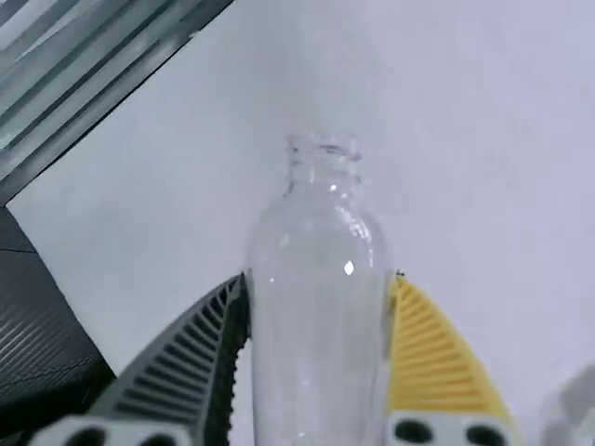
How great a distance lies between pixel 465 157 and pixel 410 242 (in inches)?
2.81

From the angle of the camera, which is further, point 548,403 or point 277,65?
point 277,65

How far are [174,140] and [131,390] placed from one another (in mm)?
276

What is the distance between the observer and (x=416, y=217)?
0.290m

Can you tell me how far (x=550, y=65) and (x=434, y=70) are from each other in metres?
0.079

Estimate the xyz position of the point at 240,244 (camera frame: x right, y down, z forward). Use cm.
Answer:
(-4.3, 1.6, 30.9)

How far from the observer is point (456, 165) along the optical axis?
0.960ft

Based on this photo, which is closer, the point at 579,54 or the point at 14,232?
the point at 579,54

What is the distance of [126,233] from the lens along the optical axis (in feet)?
1.079

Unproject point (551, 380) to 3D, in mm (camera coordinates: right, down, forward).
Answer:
(155, 97, 258)

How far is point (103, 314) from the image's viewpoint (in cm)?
32.1

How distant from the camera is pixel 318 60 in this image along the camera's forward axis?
325 millimetres

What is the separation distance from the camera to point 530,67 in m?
0.297

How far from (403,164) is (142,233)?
0.204m

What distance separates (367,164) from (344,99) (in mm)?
54

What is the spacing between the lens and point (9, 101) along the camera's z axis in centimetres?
35.8

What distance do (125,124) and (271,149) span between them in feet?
0.414

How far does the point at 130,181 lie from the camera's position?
1.102 feet

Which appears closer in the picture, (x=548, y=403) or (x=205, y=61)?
(x=548, y=403)

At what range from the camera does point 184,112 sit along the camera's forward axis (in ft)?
1.105

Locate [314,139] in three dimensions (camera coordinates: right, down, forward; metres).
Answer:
(0.012, -0.062, 0.314)
